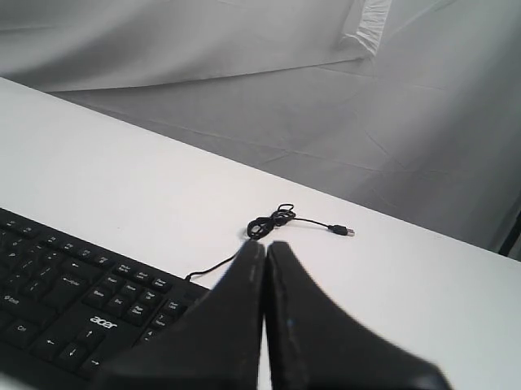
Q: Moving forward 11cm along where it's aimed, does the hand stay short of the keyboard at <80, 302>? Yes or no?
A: yes
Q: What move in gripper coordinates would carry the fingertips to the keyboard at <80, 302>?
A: Shift 15.4cm left, 14.9cm down and 19.0cm forward.
